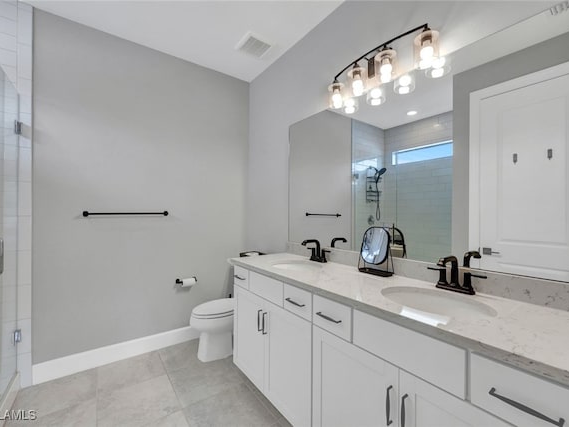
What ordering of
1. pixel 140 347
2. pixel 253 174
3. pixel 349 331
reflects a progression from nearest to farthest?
1. pixel 349 331
2. pixel 140 347
3. pixel 253 174

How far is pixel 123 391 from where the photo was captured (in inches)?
68.9

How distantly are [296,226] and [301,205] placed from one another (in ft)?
0.61

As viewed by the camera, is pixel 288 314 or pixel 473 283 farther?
pixel 288 314

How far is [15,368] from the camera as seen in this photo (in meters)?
1.75

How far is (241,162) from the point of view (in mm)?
2784

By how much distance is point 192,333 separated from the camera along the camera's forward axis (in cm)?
247

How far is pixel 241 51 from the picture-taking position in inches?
90.5

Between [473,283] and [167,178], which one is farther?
[167,178]

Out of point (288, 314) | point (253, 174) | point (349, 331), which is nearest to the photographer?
point (349, 331)

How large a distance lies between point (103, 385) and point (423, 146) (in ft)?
8.35

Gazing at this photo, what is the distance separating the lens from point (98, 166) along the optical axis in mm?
2074

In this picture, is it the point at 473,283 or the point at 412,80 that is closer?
the point at 473,283

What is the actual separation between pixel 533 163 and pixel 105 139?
8.73ft

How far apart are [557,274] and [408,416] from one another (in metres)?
0.74

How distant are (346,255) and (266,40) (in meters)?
1.85

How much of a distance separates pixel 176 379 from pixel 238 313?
0.66 m

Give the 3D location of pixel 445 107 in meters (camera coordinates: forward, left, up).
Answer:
(1.25, -0.77, 0.51)

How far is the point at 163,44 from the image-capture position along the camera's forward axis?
2.25 meters

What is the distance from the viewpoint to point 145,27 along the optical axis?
206 cm

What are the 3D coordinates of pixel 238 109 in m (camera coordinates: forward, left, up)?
(2.77, 0.49, 1.10)

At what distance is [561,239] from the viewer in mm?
930

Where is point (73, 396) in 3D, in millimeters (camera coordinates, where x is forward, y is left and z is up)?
(1707, 1371, -1189)
